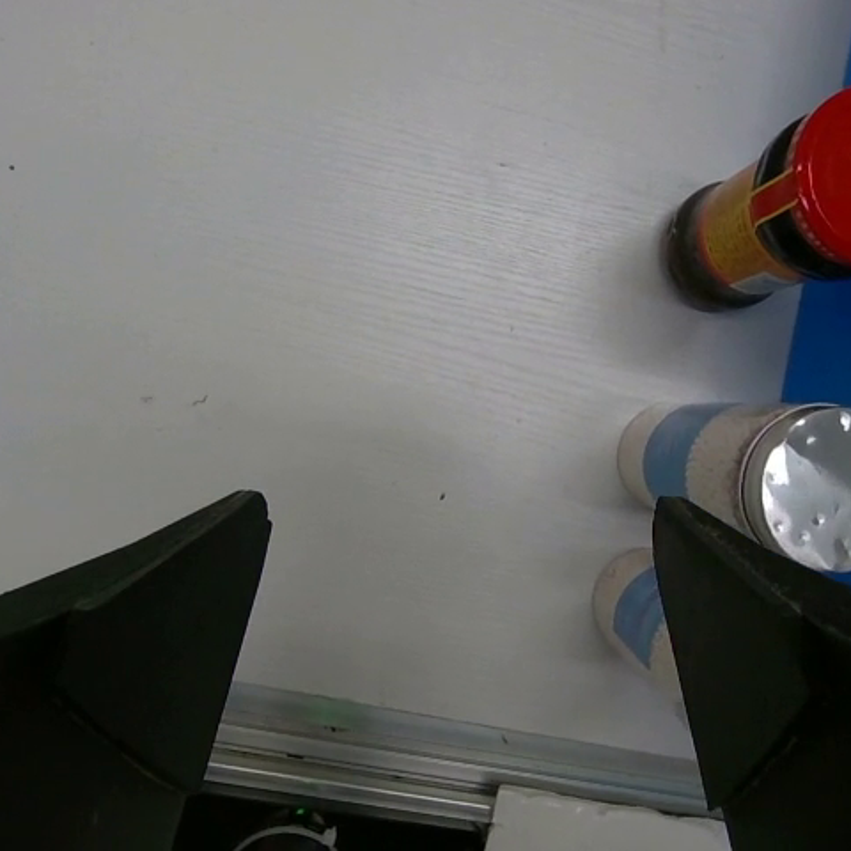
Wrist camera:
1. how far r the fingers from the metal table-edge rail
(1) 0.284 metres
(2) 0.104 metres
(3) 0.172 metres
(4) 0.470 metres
(1)
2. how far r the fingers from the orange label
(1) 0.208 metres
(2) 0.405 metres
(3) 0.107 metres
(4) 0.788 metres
(1)
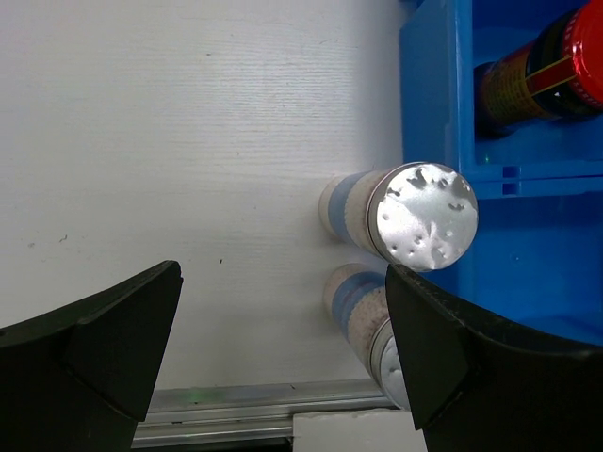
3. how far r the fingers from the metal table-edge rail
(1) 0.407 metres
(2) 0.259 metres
(2)
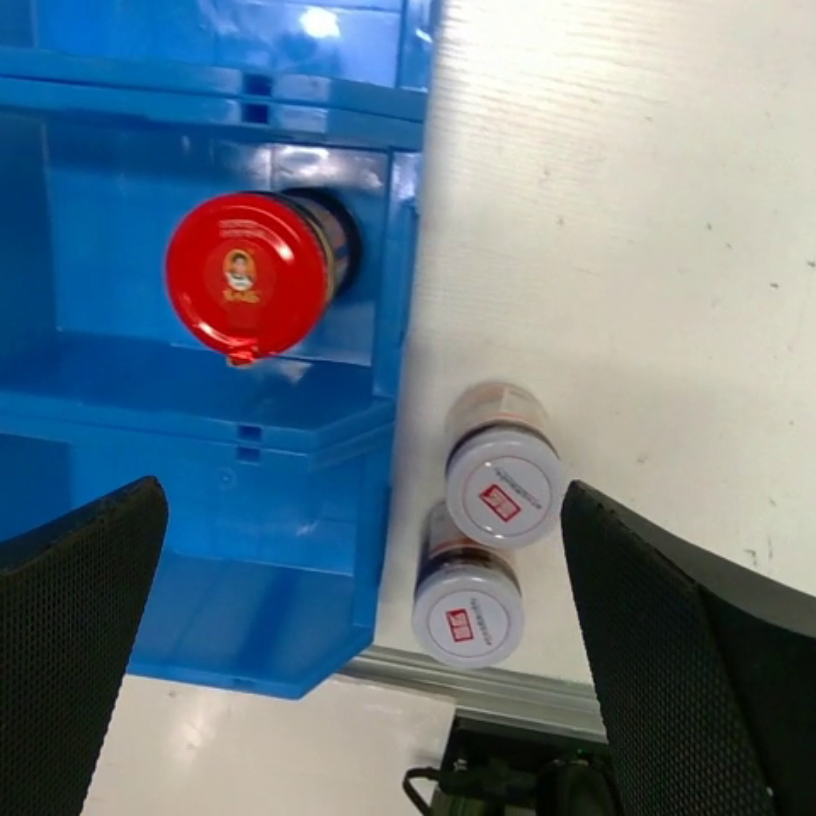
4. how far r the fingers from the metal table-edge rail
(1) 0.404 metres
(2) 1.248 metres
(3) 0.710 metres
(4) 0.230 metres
(1)
